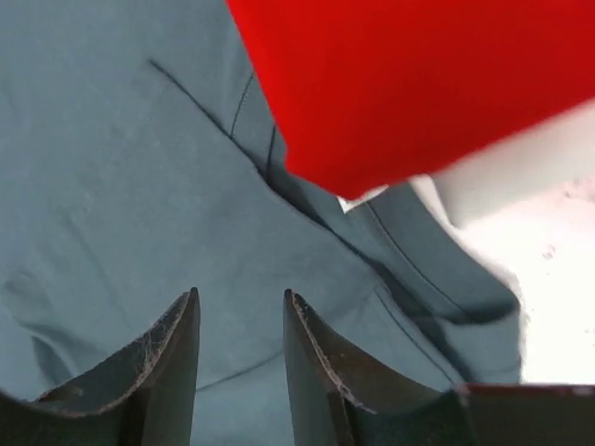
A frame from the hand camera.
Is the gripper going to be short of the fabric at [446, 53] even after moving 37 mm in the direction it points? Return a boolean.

False

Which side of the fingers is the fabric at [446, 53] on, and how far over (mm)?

47 mm right.

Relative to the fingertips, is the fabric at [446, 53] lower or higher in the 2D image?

Higher.

